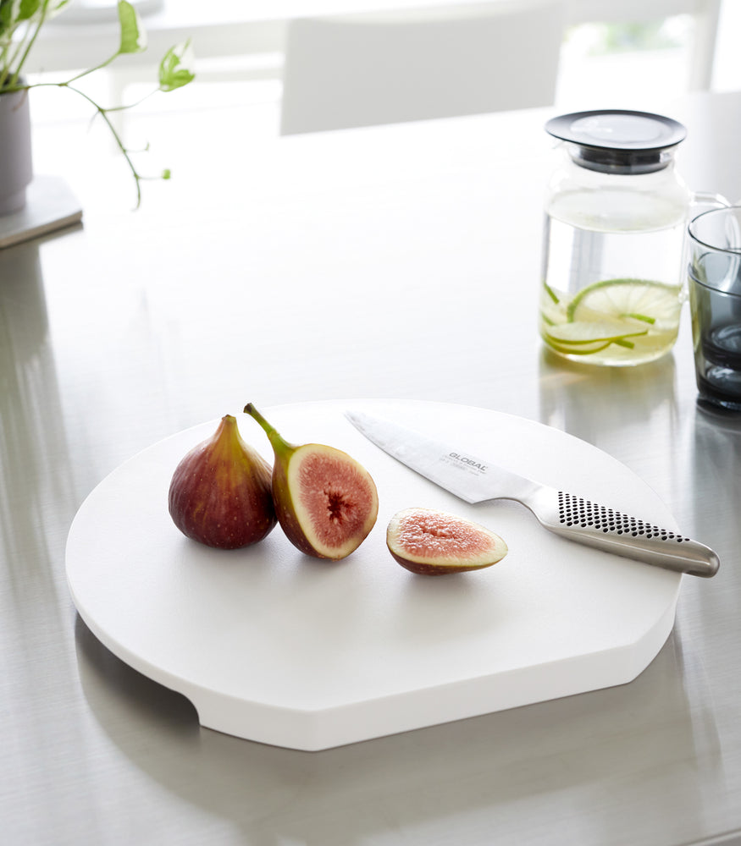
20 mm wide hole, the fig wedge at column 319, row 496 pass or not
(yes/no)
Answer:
No.
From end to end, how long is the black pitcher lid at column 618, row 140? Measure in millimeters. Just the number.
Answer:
87
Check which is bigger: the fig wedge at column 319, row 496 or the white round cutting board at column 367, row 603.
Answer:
white round cutting board
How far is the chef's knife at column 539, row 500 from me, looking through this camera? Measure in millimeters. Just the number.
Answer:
947
